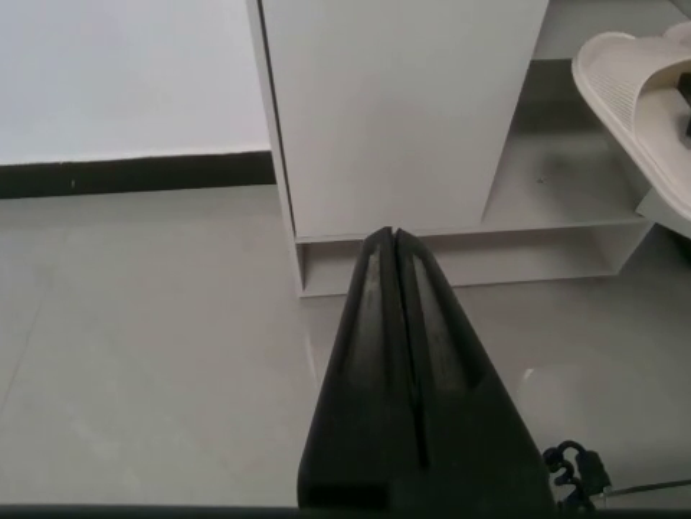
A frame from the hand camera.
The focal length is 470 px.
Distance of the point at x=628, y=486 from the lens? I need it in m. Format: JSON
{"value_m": 0.543}

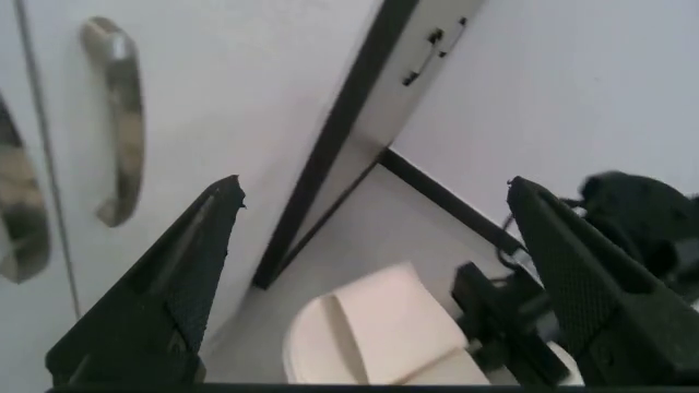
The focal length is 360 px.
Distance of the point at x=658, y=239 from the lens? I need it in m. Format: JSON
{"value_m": 0.209}

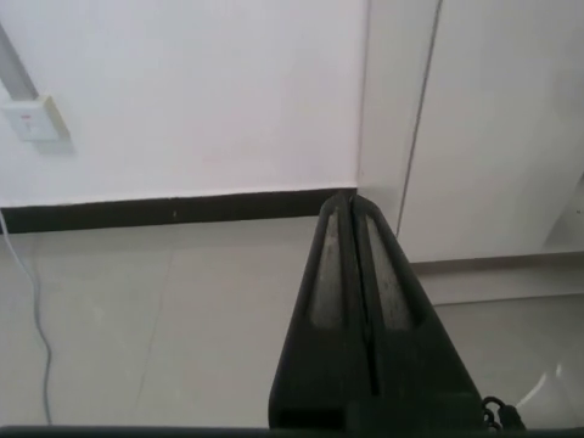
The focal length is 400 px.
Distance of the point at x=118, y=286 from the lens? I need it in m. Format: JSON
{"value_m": 0.734}

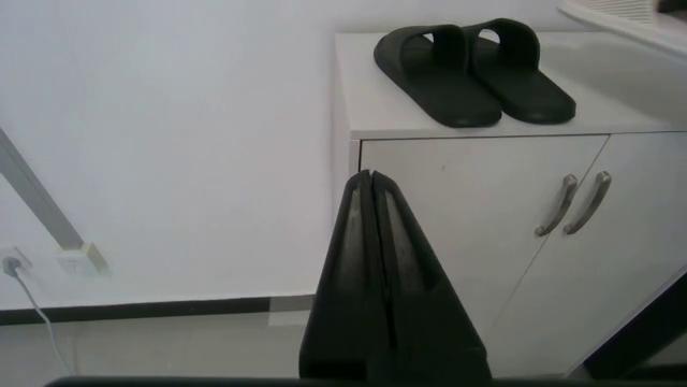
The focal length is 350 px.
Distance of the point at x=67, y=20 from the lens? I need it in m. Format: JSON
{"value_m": 0.464}

